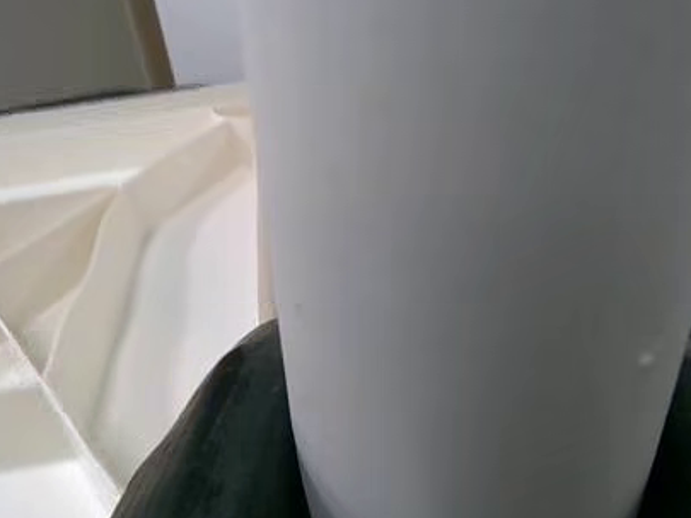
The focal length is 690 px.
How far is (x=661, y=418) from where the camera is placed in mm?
59

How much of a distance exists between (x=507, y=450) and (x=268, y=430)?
22 millimetres

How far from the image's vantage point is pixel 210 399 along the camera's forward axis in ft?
0.218

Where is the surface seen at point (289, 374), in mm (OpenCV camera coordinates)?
(-5, 11, 64)

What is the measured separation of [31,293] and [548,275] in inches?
12.28

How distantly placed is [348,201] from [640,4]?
0.026 m

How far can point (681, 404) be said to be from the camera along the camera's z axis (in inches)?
2.45

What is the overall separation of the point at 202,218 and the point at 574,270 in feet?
1.162

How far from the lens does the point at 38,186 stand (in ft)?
1.459

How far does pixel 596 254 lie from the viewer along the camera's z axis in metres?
0.051

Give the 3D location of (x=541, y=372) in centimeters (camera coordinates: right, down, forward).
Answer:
(1.5, 0.9, 5.2)

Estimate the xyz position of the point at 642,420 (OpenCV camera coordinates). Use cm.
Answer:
(2.5, 1.4, 5.7)

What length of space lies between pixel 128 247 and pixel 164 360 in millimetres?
105

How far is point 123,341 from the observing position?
0.283 m

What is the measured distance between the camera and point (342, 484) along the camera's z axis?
60 mm

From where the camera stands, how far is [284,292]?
0.195 ft

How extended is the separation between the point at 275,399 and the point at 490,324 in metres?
0.025

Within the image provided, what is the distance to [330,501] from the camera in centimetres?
6.2
